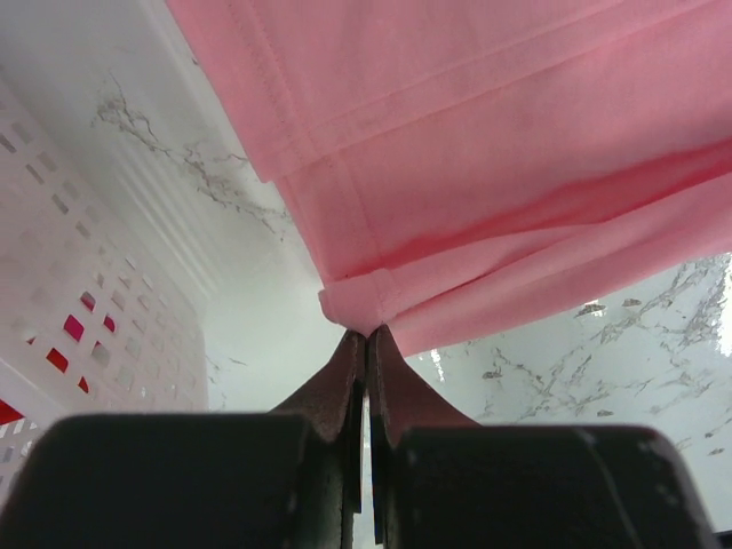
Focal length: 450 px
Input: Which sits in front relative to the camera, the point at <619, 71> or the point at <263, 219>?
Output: the point at <619, 71>
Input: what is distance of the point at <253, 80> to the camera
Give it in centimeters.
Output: 15.0 centimeters
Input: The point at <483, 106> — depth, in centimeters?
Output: 16.0 centimeters
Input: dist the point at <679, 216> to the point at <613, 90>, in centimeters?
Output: 5.9 centimeters
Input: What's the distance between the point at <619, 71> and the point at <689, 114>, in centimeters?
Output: 3.5 centimeters
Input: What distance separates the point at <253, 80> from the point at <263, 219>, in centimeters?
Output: 5.5 centimeters
